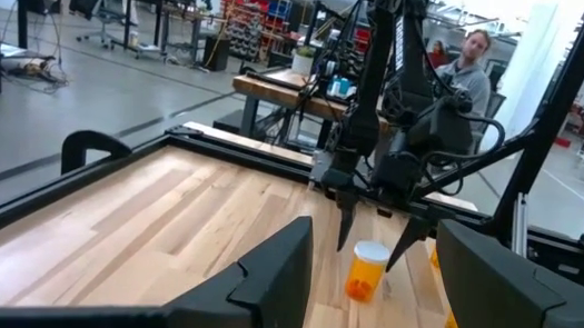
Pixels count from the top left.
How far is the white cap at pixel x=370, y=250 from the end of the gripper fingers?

36.1 centimetres

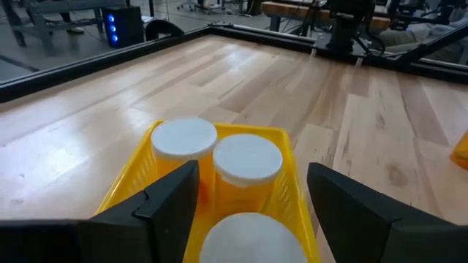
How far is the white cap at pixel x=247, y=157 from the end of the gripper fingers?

4.6 centimetres

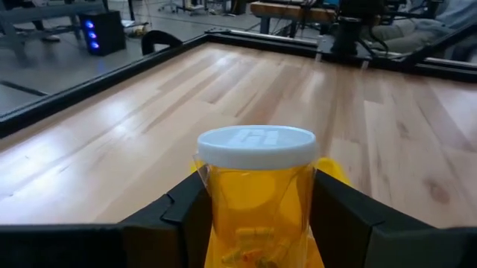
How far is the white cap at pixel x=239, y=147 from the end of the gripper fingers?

3.4 centimetres

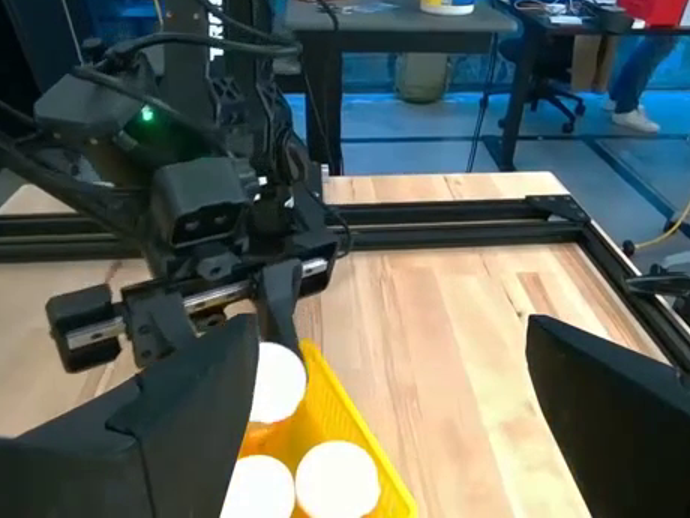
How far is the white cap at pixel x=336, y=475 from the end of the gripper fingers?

18.9 centimetres

